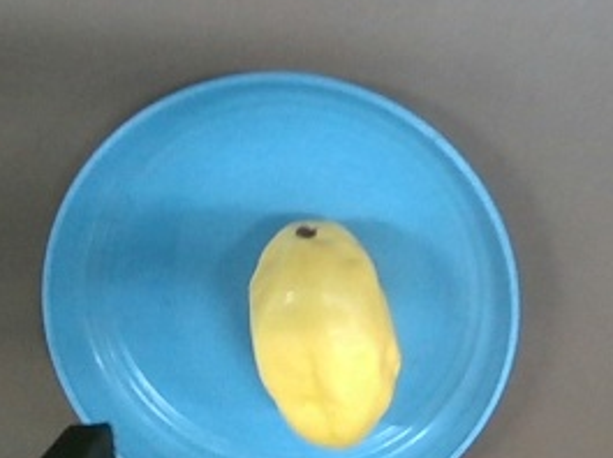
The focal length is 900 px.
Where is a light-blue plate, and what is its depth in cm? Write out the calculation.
Location: (165, 225)
Endpoints: (45, 300), (519, 300)
Size in the image = 519 - 45 = 474 px
Physical size ~ 19.5 cm
Distance = focal length * physical size / size in the image = 900 * 19.5 / 474 = 37.0 cm
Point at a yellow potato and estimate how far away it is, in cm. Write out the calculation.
Location: (325, 336)
Endpoints: (294, 223), (350, 445)
Size in the image = sqrt((350 - 294)**2 + (445 - 223)**2) = 229 px
Physical size ~ 8.7 cm
Distance = focal length * physical size / size in the image = 900 * 8.7 / 229 = 34.2 cm
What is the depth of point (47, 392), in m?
0.391
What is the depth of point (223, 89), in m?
0.358
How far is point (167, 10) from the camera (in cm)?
36.7
